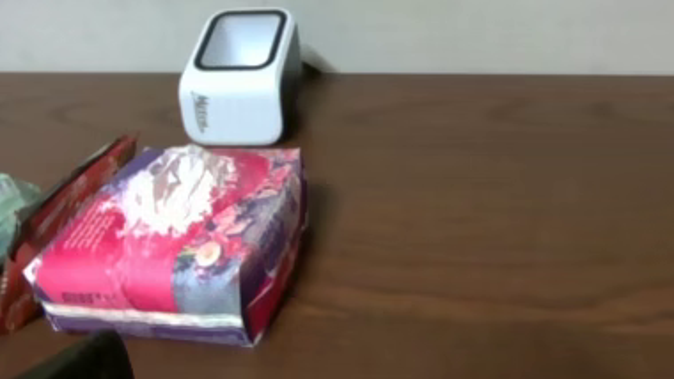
what depth is the surface at (476, 38) at
Use millimeters. Just the number. 574
Tell me the distance from the viewpoint to the surface at (114, 112). Use millimeters. Just the number. 603
what depth is the surface at (626, 20) at
Use millimeters. Just the number. 528
